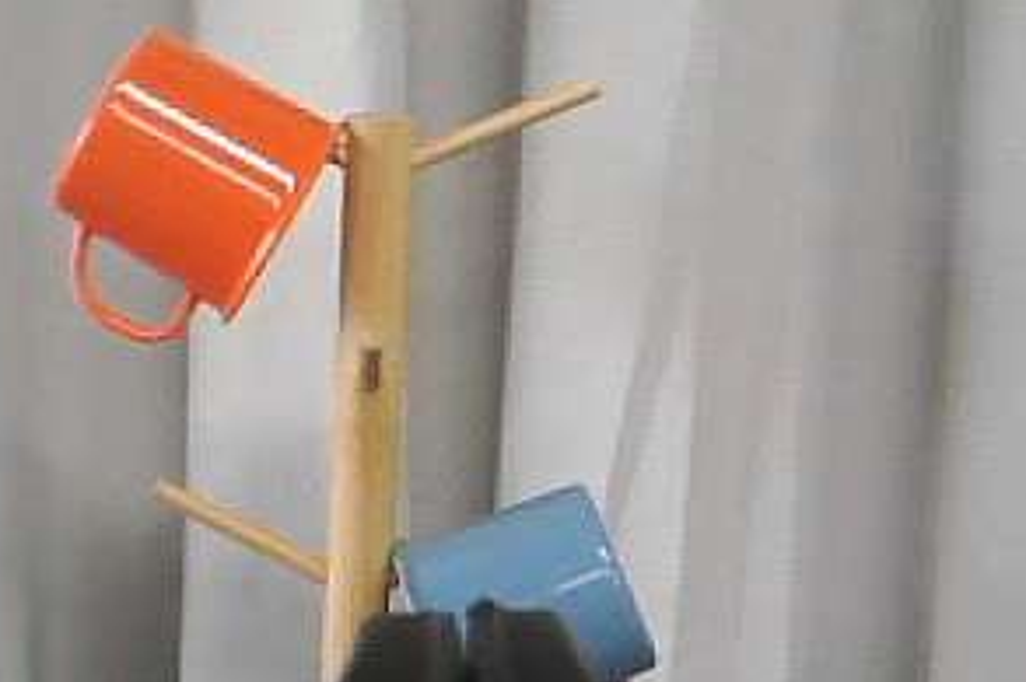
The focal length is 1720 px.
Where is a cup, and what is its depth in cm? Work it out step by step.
Location: (197, 166)
Opposite edges: (74, 143), (270, 251)
Span in pixels = √((270 − 74)² + (251 − 143)²) = 224 px
Actual span ≈ 6.6 cm
Depth = focal length × actual span / span in pixels = 1720 × 6.6 / 224 = 50.7 cm
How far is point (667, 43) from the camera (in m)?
0.647
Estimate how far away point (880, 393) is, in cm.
69.8
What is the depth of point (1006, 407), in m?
0.677
